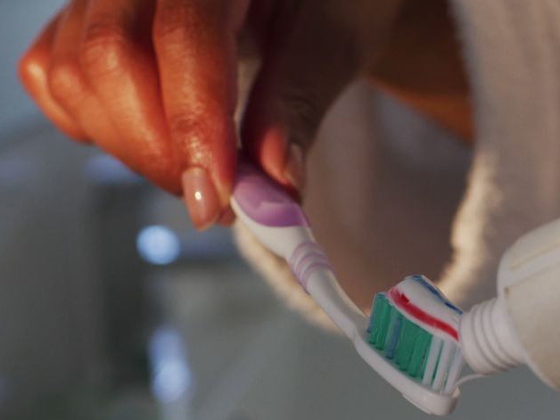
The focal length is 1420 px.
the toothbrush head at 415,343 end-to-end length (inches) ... 1.2
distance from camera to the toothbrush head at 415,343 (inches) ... 12.1
